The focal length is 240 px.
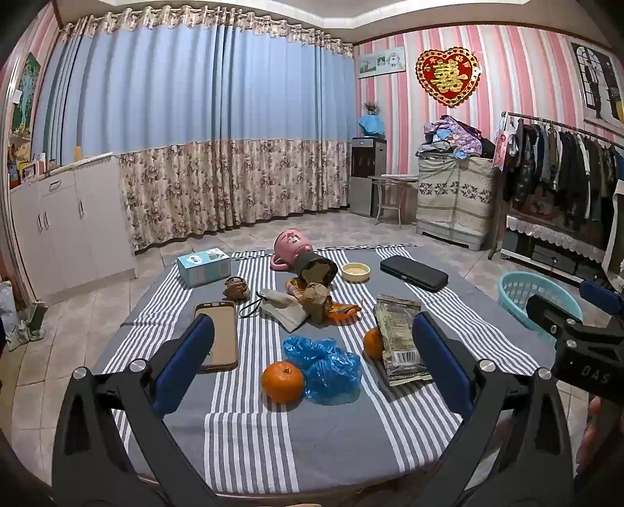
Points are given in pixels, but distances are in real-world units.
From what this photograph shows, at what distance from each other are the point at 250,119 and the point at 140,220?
153.6 centimetres

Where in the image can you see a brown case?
[218, 335]

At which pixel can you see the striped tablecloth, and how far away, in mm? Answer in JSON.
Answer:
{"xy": [272, 440], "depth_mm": 171}

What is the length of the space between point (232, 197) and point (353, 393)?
8.110 ft

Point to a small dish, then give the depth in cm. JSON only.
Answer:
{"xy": [356, 272], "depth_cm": 51.9}

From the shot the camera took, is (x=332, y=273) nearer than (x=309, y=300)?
No

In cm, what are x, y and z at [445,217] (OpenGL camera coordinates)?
(130.0, 29.6, -207.1)

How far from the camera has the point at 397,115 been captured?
8.627 feet

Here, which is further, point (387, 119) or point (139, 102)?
point (387, 119)

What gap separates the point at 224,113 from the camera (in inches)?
80.87

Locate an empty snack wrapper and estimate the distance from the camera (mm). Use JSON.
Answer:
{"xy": [397, 335], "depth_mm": 260}

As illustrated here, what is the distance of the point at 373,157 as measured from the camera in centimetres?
282.9

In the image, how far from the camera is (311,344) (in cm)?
27.4

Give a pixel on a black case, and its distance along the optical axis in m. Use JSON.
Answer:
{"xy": [413, 273], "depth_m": 0.491}

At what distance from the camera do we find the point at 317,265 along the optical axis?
0.460 meters

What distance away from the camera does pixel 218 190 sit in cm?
228.8

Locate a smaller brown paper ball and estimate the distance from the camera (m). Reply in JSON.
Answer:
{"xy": [236, 288], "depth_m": 0.412}

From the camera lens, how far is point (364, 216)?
121.45 inches

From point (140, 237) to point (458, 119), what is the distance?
3514mm

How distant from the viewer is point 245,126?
7.406ft

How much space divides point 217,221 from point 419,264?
2.262m

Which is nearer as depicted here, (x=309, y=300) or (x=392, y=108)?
(x=309, y=300)

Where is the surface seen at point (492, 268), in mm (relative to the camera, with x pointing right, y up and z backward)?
(1482, -171, -1563)
